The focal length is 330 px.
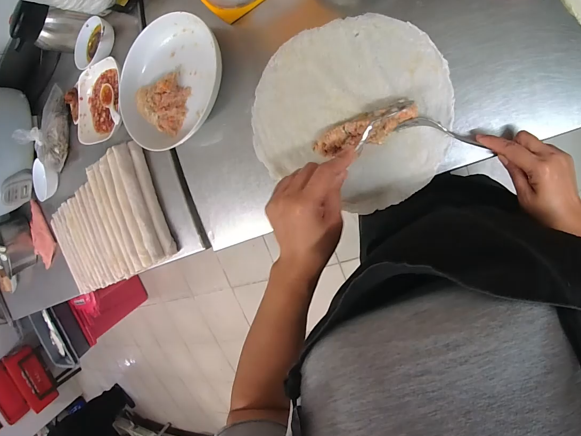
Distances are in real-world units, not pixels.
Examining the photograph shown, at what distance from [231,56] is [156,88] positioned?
123 millimetres

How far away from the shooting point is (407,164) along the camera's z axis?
0.37 meters

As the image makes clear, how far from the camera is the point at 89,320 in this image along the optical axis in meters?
1.40

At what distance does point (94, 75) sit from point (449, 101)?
614 mm

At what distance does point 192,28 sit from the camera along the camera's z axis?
421 mm

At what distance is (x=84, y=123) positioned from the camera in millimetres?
532

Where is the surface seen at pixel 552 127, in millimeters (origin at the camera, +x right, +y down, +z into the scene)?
(307, -110, 289)

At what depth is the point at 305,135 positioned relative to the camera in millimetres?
411

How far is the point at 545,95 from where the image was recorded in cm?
28.2

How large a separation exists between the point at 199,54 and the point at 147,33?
10.0cm

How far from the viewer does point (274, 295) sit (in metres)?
0.35

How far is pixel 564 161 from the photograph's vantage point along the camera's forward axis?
0.25m

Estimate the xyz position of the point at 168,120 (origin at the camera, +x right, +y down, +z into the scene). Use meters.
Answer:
(-0.189, -0.140, 0.456)

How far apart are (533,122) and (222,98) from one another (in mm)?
416

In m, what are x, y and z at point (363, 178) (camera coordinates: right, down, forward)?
(0.088, -0.048, 0.391)

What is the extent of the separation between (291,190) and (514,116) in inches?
10.79

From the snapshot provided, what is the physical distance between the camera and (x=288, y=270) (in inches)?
13.43

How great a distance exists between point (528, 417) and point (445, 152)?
12.04 inches
